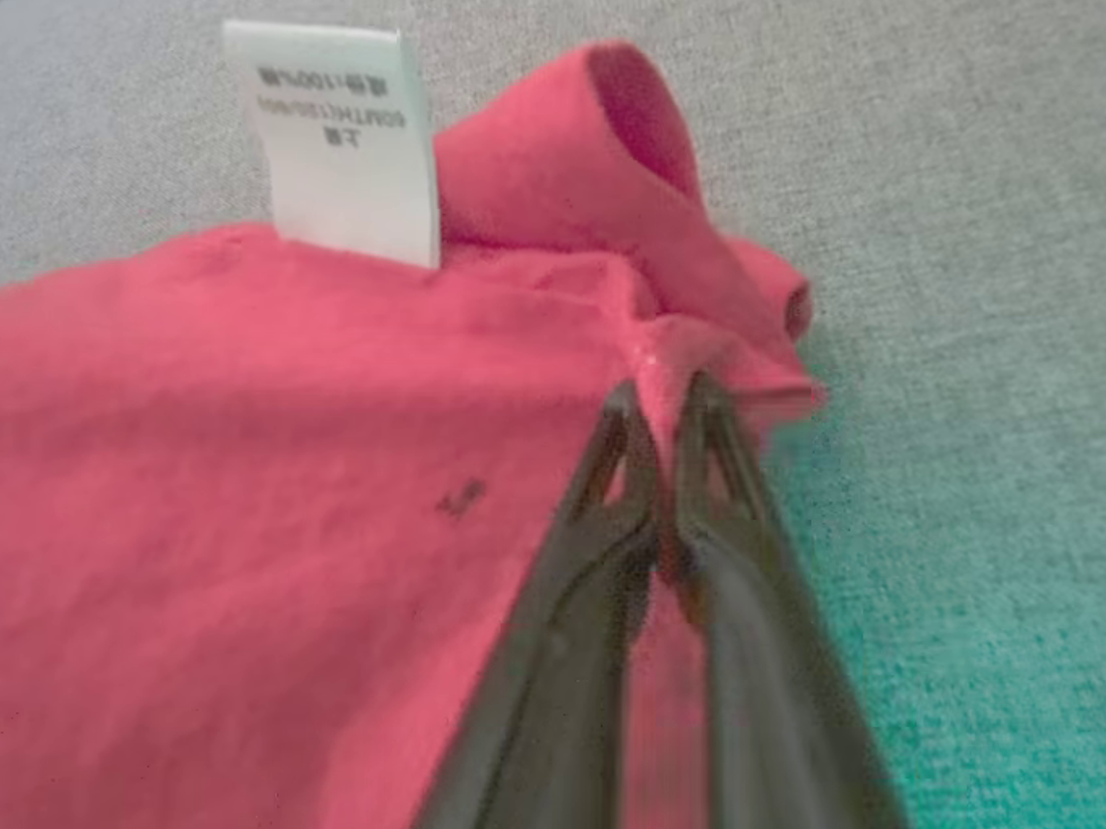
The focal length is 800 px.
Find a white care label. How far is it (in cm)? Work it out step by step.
Pixel: (334, 136)
Opposite edges: (327, 25), (335, 247)
Apparent size = sqrt((335 - 327)**2 + (247 - 25)**2) = 222 px
True size ~ 3.1 cm
Depth = focal length * true size / apparent size = 800 * 3.1 / 222 = 11.2 cm
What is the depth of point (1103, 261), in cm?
12.6
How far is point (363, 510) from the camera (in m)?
0.105
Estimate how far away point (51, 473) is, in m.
0.106
